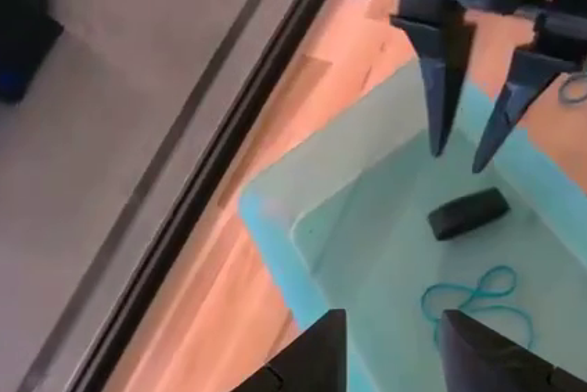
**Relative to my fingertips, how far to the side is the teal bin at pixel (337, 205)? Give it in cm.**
2.6 centimetres to the left

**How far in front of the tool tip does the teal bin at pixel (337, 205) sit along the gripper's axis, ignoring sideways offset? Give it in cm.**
27.3 centimetres

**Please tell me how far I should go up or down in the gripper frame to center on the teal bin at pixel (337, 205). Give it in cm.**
3.9 centimetres down

